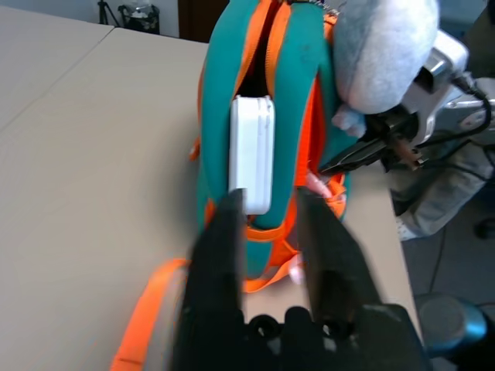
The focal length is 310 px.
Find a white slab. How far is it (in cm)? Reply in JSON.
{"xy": [252, 152], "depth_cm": 21.8}
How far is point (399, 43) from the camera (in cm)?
18.9
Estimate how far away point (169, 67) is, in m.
0.61
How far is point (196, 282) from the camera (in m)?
0.07
